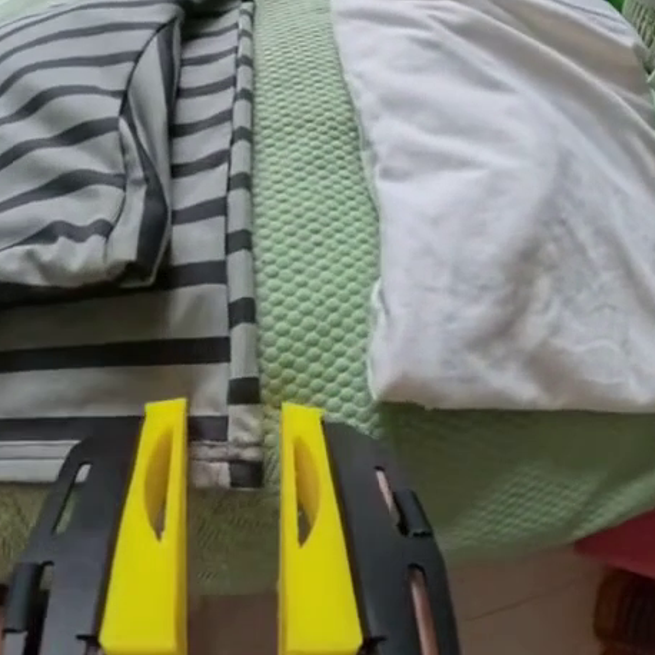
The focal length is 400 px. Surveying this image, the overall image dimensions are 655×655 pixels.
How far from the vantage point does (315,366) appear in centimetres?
19.5

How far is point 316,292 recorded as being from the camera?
0.683 ft

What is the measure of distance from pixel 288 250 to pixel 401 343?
82 mm

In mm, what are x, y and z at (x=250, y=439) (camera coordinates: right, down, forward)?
(-33, 48, 165)

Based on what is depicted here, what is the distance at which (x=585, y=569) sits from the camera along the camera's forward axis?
702 millimetres

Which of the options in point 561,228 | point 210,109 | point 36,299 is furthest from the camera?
point 210,109

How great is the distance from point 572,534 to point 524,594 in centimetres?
62.1

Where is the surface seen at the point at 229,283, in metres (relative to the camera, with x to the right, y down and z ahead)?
(-0.046, -0.022, 0.189)

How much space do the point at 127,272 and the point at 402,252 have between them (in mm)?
125

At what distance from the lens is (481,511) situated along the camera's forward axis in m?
0.215

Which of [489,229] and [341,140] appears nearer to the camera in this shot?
[489,229]

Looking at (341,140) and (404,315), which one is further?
(341,140)

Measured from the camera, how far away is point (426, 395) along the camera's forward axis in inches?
6.62

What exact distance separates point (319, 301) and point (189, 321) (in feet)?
0.217

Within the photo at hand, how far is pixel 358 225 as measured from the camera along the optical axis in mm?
232

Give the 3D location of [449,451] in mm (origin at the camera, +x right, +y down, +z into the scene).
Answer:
(67, 63, 205)

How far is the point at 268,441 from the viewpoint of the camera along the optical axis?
17.4cm

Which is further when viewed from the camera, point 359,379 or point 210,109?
point 210,109

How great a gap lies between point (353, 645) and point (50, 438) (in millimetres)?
172

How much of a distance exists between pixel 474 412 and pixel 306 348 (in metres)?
0.096

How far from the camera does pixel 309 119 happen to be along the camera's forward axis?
250 millimetres

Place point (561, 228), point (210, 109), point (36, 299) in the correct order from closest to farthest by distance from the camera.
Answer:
point (36, 299), point (561, 228), point (210, 109)

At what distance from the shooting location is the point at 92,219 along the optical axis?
17.5 cm
